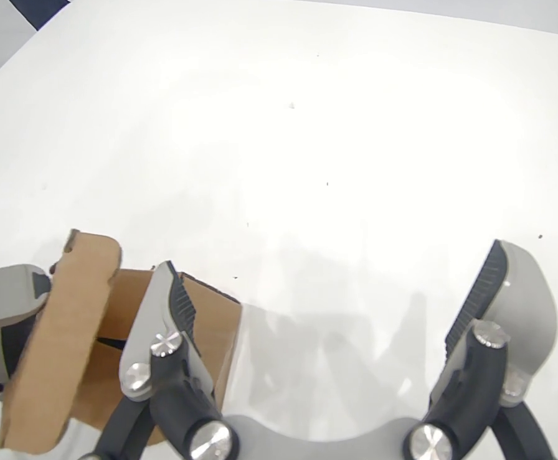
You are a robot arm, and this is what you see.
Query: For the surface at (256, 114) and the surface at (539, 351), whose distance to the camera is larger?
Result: The surface at (256, 114)
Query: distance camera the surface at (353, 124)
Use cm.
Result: 28.6 centimeters
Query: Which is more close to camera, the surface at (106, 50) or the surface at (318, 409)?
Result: The surface at (318, 409)
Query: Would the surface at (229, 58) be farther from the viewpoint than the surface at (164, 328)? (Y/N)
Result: Y
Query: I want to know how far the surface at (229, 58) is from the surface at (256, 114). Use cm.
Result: 10.9 centimeters
